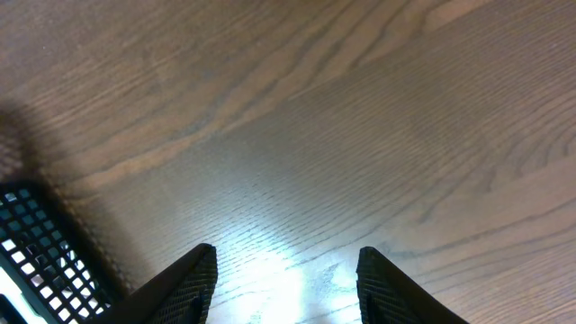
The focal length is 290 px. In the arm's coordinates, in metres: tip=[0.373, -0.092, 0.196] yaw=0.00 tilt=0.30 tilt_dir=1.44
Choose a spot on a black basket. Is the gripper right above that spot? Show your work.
Black basket: pixel (50, 264)
Spot straight below the gripper: (278, 167)
Gap right in the image: about -0.203 m
Gap up in the image: about -0.081 m
Image right, in the arm's axes = (cos(yaw), sin(yaw)) = (cos(0.00), sin(0.00)) = (1.000, 0.000)
Image up, in the arm's axes = (-sin(yaw), cos(yaw)) = (0.000, 1.000)
Move = gap right * image right + gap up * image up = -0.203 * (1.000, 0.000) + (-0.081) * (0.000, 1.000) = (-0.203, -0.081) m
New position = tip + move = (0.373, -0.092) + (-0.203, -0.081) = (0.170, -0.173) m
Length of the move = sqrt((-0.203)^2 + (-0.081)^2) = 0.219 m
Lined up (within 0.02 m)? 0.219 >= 0.02, so no
